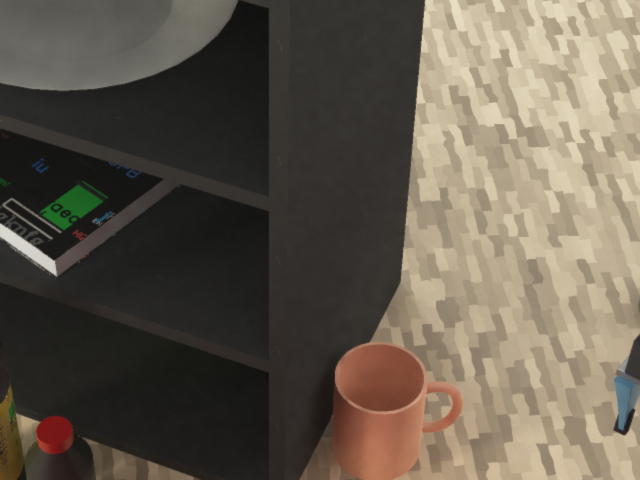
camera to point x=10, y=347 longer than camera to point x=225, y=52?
Yes
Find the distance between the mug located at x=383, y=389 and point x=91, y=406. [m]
0.28 m
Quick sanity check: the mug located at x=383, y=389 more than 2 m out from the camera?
No
